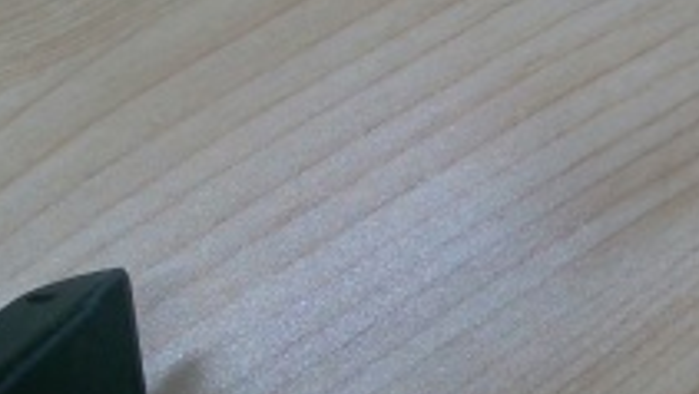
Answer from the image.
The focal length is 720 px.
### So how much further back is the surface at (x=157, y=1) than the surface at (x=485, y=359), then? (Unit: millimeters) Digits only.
40

